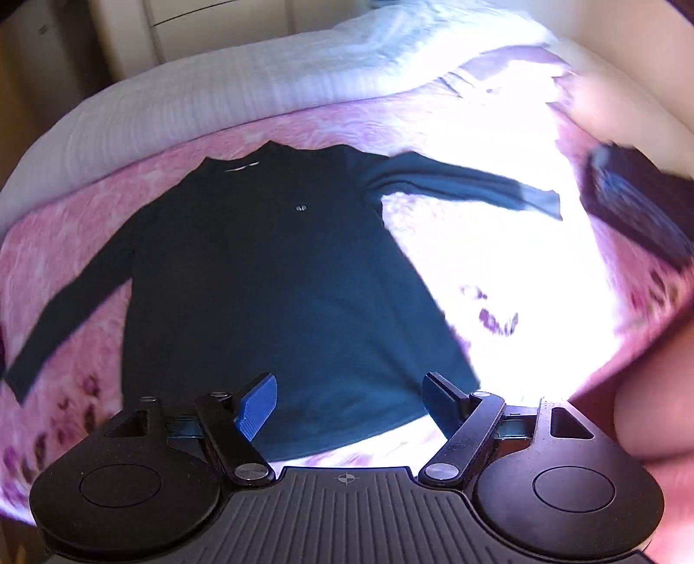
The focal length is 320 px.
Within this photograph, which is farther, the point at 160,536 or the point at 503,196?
the point at 503,196

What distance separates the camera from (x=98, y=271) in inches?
20.66

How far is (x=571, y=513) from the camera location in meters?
0.04

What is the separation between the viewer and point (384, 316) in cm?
50.1

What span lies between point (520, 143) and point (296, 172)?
66.7cm

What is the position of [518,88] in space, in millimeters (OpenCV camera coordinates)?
(596, -732, 801)

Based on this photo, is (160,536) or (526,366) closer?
(160,536)

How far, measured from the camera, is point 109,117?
61.1cm

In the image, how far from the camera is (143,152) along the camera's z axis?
0.69 meters

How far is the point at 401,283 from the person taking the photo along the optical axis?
534 millimetres

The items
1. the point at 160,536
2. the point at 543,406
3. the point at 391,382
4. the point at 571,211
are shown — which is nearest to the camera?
the point at 160,536

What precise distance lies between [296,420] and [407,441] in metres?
0.16

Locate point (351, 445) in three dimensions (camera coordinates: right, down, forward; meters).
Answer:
(0.011, 0.195, 0.416)

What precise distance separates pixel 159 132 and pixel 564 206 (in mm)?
1075

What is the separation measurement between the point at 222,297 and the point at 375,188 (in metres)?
0.38

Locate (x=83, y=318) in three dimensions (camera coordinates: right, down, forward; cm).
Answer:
(-50.7, 3.0, 48.3)

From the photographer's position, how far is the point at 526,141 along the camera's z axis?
785 millimetres

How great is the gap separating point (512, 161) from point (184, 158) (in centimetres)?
86.8

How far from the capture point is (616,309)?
1.742 ft

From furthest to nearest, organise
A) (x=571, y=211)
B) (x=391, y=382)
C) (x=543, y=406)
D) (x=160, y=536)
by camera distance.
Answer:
(x=571, y=211)
(x=391, y=382)
(x=543, y=406)
(x=160, y=536)

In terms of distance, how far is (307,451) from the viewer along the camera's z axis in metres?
0.40

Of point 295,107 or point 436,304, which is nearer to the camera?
point 436,304

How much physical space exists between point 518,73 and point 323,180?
807mm
